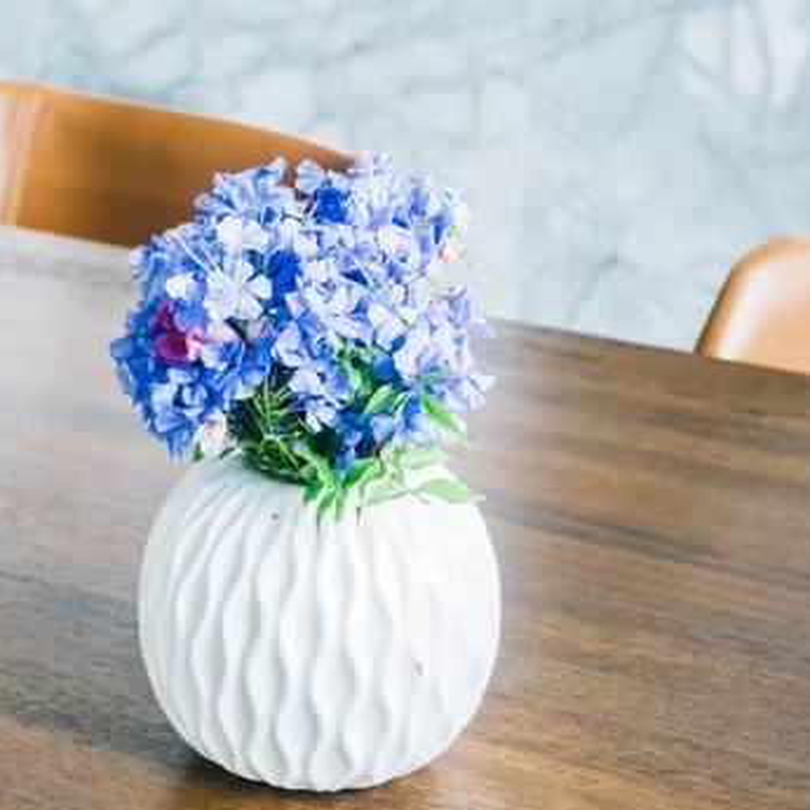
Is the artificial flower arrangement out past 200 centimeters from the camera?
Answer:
Nope
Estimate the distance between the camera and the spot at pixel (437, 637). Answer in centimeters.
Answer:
102.8 centimeters
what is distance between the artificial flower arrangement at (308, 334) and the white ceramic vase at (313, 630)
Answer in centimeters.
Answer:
12.2 centimeters
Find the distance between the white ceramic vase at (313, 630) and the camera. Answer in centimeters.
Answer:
101.4 centimeters
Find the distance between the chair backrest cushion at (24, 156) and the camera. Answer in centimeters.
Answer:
210.0 centimeters
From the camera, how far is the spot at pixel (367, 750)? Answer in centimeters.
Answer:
104.5 centimeters
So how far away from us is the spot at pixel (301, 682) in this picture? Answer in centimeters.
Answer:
102.4 centimeters
